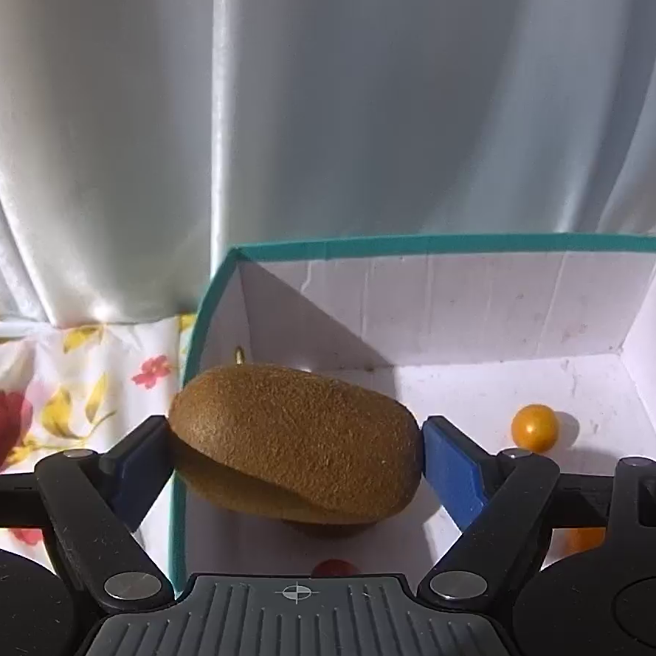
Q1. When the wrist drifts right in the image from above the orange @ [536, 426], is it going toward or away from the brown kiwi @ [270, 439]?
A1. Away from.

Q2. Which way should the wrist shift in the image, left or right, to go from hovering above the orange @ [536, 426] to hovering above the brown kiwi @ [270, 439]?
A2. Left.

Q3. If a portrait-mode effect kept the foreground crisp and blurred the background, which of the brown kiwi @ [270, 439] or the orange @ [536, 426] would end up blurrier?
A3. The orange.

